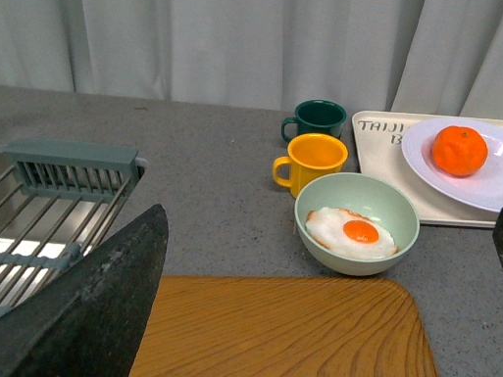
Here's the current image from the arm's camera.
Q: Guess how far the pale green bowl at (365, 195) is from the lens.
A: Around 47.8 cm
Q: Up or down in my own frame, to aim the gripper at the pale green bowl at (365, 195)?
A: Down
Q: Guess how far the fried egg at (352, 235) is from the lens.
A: Around 43.7 cm
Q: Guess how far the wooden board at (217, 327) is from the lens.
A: Around 35.5 cm
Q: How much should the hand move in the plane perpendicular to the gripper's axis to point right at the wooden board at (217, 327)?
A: 7.8 cm left, 25.3 cm down
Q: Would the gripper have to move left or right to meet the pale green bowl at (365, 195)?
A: Right
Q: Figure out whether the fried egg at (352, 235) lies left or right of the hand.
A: Right
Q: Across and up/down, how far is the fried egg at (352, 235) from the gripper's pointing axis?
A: 5.8 cm right, 23.6 cm down
